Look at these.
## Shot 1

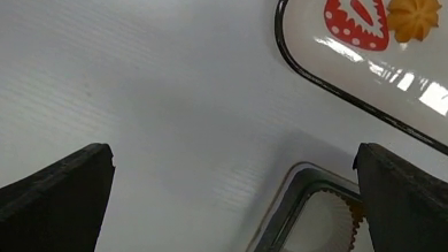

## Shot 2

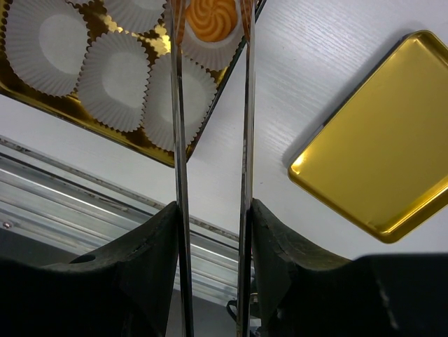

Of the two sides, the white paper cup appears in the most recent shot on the left.
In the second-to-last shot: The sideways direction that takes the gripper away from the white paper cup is left.
